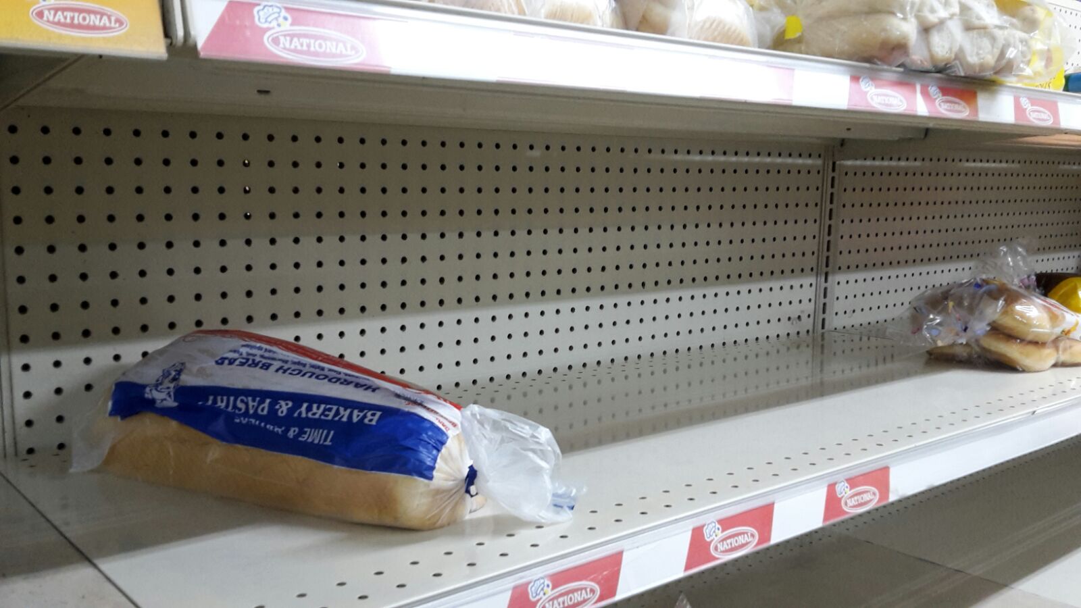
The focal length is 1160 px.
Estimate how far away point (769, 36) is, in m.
1.068
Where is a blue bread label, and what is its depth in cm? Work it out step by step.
Location: (291, 411)
Opposite edges: (122, 379), (446, 440)
Apparent size = √((446 − 122)² + (440 − 379)²) = 330 px
True size ≈ 23.2 cm
Depth = focal length × true size ÷ apparent size = 1160 × 23.2 ÷ 330 = 81.6 cm
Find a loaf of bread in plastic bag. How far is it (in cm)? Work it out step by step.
Location: (290, 477)
Opposite edges: (108, 448), (478, 507)
Apparent size = √((478 − 108)² + (507 − 448)²) = 375 px
True size ≈ 26.3 cm
Depth = focal length × true size ÷ apparent size = 1160 × 26.3 ÷ 375 = 81.4 cm
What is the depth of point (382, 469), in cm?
77.7
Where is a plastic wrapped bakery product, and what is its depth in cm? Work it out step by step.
Location: (315, 435)
Opposite edges: (103, 400), (574, 491)
Apparent size = √((574 − 103)² + (491 − 400)²) = 480 px
True size ≈ 33.9 cm
Depth = focal length × true size ÷ apparent size = 1160 × 33.9 ÷ 480 = 81.9 cm
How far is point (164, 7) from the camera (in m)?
0.629
